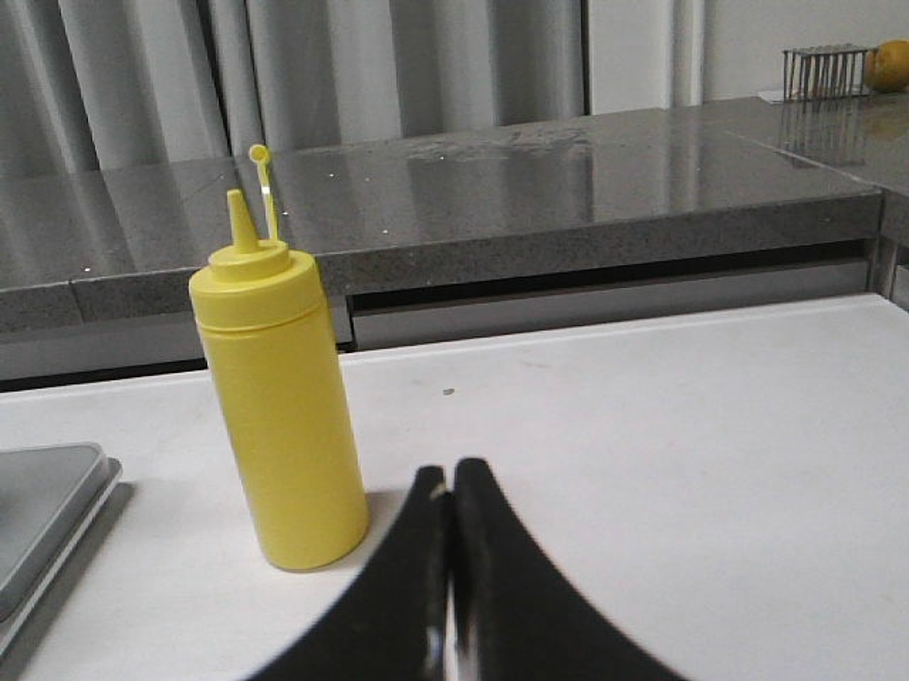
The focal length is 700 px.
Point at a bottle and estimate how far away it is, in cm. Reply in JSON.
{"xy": [260, 305], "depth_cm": 31.5}
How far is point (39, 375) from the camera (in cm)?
63.7
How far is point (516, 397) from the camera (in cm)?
52.0
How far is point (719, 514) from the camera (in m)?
0.382
